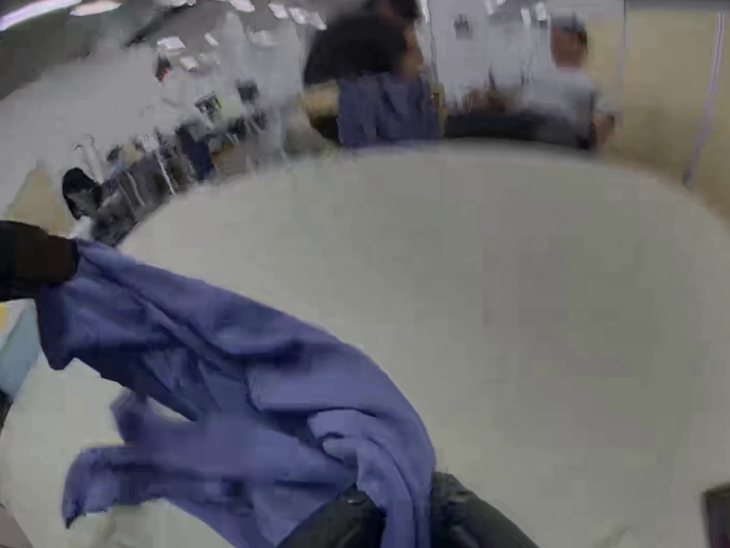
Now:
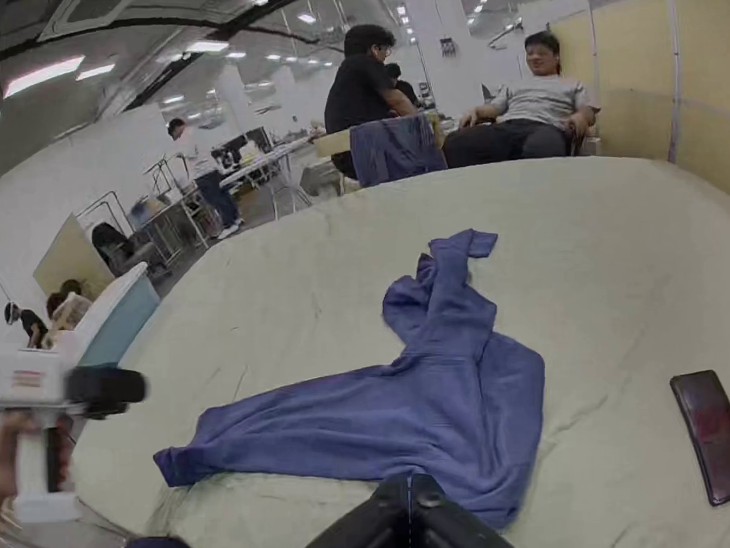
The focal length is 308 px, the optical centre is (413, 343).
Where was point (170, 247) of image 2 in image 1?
[140, 198]
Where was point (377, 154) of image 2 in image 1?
[367, 116]
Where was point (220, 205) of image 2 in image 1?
[195, 157]
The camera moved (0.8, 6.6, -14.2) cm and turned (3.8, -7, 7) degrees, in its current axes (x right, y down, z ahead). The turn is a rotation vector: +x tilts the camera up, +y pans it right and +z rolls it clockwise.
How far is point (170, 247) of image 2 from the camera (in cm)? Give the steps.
Match in image 1: (140, 198)
Lens distortion: too large to triangulate
Depth ≈ 359.6 cm
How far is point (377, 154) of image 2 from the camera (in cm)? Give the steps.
Match in image 1: (367, 116)
Lens distortion: too large to triangulate
Depth ≈ 109.7 cm
